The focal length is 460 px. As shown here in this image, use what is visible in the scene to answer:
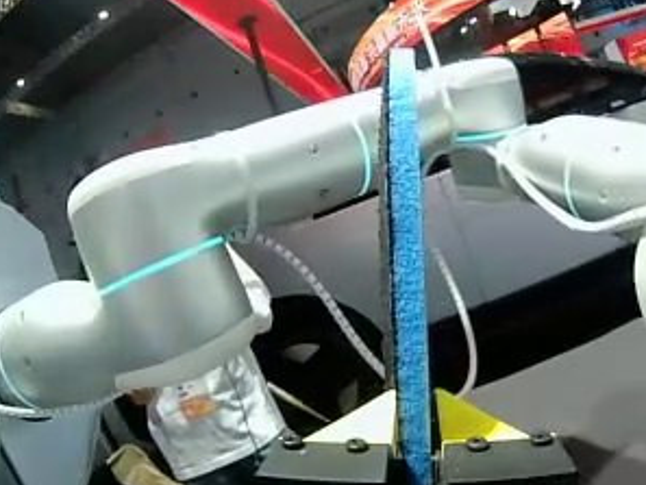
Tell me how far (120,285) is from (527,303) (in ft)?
8.169

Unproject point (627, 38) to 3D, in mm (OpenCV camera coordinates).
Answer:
(4655, -3270, 5562)

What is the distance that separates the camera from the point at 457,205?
2.460m

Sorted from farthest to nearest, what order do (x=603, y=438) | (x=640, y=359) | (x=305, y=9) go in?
1. (x=305, y=9)
2. (x=640, y=359)
3. (x=603, y=438)

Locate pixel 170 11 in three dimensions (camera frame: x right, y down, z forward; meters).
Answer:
(-2.312, -3.206, 5.773)

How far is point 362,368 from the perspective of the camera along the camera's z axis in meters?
2.651

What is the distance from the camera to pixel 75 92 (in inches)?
258.82

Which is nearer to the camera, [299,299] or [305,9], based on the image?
[299,299]

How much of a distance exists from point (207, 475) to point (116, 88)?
268.68 inches

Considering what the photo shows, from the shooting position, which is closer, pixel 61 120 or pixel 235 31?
pixel 235 31

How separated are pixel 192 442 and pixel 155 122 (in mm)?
6168

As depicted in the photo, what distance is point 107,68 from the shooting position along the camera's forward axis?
639.8 cm

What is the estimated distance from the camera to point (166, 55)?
6.419 m

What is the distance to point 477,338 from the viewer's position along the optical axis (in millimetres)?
2519

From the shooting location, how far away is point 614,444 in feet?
1.677

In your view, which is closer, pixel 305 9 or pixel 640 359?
pixel 640 359

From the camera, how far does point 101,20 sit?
212.48 inches

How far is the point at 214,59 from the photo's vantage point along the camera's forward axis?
6.320 metres

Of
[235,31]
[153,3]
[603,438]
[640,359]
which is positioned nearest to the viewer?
[603,438]

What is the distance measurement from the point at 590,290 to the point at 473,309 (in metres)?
0.719

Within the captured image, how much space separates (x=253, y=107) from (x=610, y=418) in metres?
6.390

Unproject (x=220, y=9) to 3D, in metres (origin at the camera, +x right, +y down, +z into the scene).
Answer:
(-1.523, -3.128, 5.666)

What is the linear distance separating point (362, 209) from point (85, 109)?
609.0 centimetres
